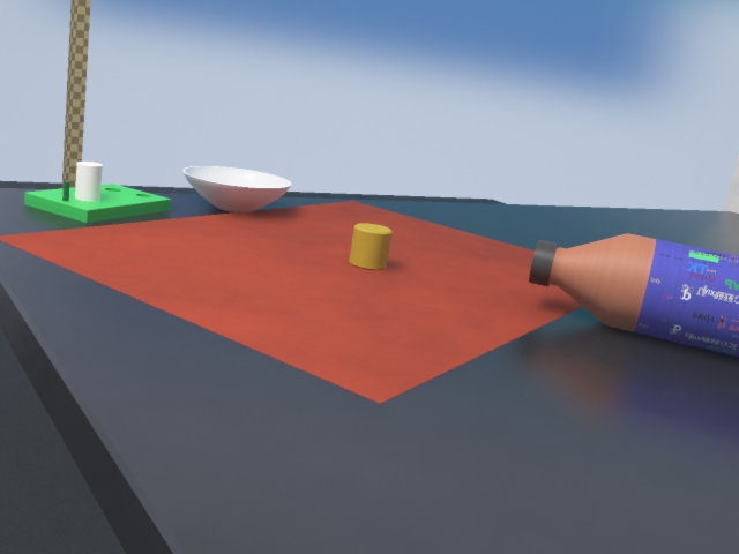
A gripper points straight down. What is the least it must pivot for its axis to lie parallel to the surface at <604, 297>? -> 13°
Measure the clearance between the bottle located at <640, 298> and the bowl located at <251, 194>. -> 9.5 inches
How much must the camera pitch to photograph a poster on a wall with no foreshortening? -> 15°
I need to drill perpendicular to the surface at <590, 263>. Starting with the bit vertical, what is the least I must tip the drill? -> 64°
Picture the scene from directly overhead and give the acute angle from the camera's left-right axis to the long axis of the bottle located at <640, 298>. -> 19°
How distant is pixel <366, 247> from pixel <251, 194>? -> 5.8 inches
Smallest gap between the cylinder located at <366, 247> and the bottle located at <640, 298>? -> 4.2 inches
